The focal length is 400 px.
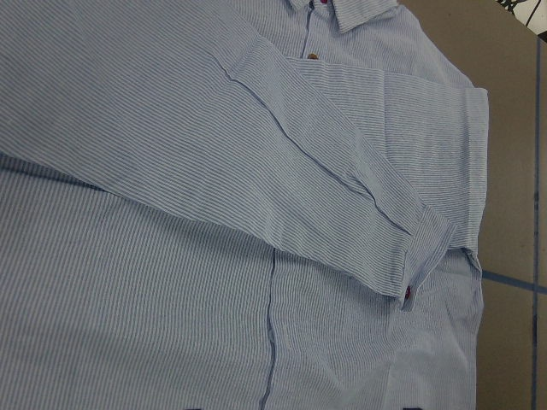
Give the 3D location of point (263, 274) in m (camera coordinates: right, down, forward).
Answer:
(-0.008, 0.055, 0.328)

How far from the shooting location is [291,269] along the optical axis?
0.341 metres

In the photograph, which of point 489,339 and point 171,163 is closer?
point 171,163

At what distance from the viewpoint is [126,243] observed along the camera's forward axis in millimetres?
276

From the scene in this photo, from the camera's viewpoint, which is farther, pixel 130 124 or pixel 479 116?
pixel 479 116

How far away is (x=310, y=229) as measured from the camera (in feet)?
1.156

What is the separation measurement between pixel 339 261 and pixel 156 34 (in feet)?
0.795

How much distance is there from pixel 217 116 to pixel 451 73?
33.9 cm

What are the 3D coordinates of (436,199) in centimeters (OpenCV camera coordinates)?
(18.3, -0.9, 44.7)

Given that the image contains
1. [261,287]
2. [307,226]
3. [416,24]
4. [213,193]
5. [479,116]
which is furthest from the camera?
[479,116]

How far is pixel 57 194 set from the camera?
0.256 metres

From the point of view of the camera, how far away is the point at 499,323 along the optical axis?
491mm

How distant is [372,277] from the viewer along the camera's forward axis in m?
0.378

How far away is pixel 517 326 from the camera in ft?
1.674

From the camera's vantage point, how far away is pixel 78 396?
0.249 meters

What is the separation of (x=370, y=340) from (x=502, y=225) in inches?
10.74

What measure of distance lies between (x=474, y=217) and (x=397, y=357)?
18.9cm

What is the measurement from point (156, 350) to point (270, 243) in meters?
0.115

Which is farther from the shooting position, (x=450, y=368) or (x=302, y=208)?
(x=450, y=368)

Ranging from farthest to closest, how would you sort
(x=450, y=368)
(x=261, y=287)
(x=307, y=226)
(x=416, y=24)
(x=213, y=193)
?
(x=416, y=24) → (x=450, y=368) → (x=307, y=226) → (x=261, y=287) → (x=213, y=193)

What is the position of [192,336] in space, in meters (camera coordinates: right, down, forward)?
(-0.059, 0.095, 0.290)

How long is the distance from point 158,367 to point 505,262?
449 mm

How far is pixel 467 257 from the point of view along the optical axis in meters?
0.466
